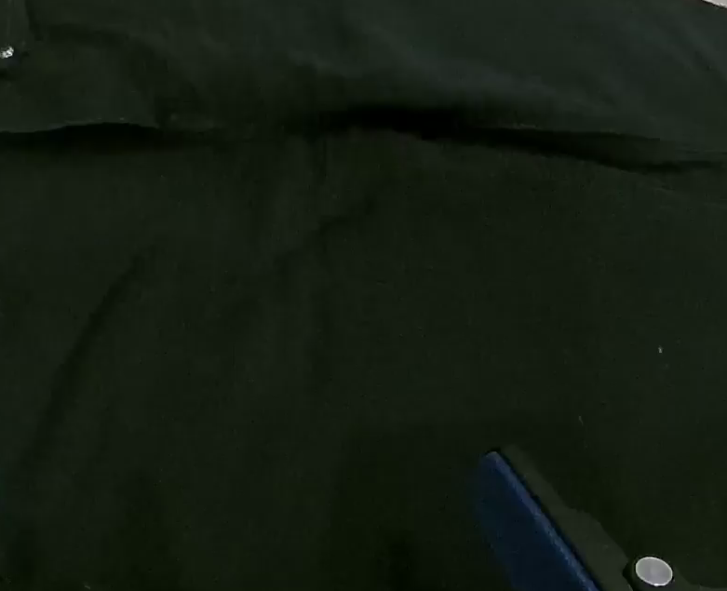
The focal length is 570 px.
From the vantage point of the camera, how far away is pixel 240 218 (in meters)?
0.207

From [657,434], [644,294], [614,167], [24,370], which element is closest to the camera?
[24,370]

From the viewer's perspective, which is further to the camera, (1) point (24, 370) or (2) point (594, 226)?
(2) point (594, 226)

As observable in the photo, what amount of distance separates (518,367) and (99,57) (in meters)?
0.225

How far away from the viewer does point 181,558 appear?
0.481ft

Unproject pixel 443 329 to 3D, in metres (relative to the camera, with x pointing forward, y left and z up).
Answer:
(0.197, -0.028, -0.011)

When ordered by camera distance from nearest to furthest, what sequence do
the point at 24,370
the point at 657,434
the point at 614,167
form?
the point at 24,370
the point at 657,434
the point at 614,167

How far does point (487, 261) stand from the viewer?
213 millimetres

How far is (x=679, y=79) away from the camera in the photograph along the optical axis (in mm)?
303

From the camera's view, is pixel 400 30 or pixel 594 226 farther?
pixel 400 30

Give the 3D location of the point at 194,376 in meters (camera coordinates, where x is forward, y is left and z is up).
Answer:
(0.175, 0.053, -0.026)

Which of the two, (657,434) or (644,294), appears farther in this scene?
(644,294)

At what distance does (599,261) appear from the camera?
0.221 meters

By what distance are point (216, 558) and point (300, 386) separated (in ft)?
0.195

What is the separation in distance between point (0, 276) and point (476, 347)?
17.2cm

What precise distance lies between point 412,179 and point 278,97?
64 millimetres

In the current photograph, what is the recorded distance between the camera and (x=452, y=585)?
15.5cm

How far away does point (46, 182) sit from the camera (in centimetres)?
20.2

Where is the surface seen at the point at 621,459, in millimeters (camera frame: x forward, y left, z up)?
(182, -93, -56)

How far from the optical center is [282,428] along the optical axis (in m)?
0.171

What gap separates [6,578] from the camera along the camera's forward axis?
132 mm

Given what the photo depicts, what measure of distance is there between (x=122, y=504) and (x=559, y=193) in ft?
0.673
